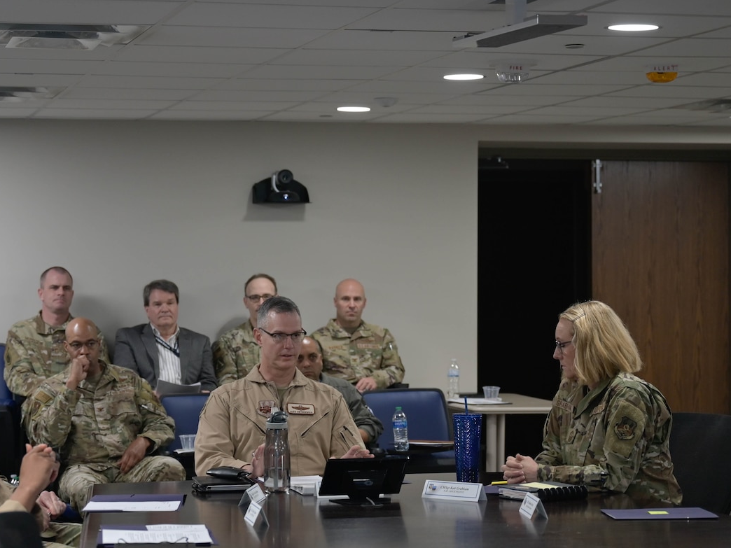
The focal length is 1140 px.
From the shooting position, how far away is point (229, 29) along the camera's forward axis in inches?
200

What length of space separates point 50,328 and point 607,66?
4.08 metres

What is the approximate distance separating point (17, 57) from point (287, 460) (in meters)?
3.03

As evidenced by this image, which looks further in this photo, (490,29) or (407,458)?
(490,29)

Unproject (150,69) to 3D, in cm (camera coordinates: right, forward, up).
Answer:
(-116, 613, 111)

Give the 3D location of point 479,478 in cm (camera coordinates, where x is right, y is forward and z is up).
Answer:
(38, 385, -69)

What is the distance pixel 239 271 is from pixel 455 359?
5.96 ft

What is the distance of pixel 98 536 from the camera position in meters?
2.89

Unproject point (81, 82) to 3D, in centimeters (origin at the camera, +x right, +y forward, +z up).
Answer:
(-165, 655, 111)

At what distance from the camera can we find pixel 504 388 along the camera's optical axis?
10.7 metres

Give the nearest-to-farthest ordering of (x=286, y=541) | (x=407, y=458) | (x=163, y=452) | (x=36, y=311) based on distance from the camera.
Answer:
(x=286, y=541) → (x=407, y=458) → (x=163, y=452) → (x=36, y=311)

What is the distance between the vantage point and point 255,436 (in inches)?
169

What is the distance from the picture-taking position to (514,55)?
5.79 meters

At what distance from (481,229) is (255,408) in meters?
6.87

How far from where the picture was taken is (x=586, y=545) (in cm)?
284

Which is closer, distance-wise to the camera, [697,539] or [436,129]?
[697,539]

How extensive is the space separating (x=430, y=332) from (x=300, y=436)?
4.62 meters

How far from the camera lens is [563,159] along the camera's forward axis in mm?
9708

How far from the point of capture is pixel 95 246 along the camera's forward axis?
27.4 feet

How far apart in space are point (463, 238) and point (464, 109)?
54.7 inches

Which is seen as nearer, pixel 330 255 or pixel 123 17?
pixel 123 17

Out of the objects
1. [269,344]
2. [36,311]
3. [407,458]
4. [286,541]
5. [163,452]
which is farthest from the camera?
[36,311]

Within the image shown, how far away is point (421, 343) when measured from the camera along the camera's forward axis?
886 centimetres
